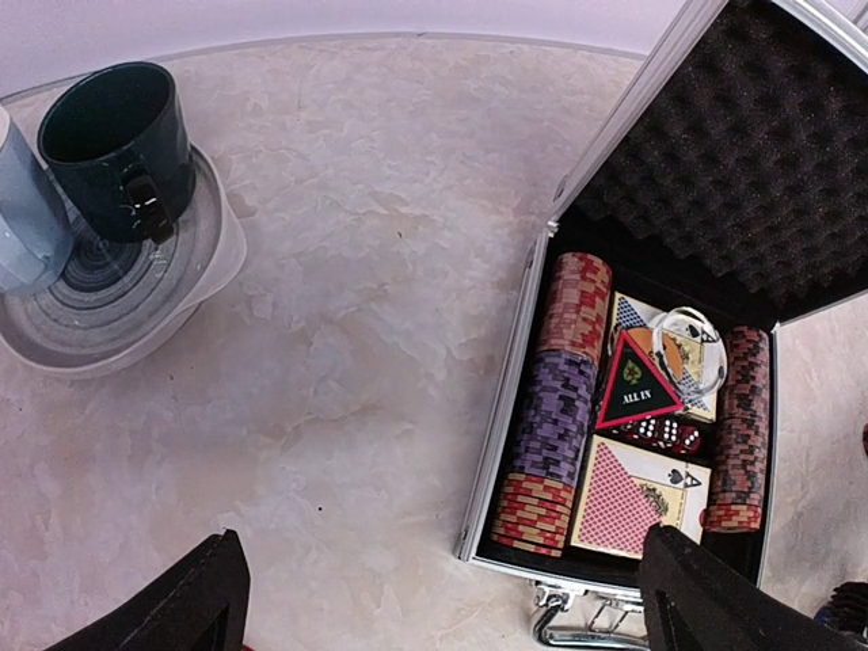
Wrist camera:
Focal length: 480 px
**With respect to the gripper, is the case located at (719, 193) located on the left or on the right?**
Confirmed: right.

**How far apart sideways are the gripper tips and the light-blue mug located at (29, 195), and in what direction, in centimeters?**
That's 22.0 centimeters left.

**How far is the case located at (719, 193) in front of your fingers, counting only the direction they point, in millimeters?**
About 174 millimeters.

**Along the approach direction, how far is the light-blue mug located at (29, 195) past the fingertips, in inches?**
About 5.4 inches along the axis.

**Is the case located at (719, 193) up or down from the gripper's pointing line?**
Shift up.

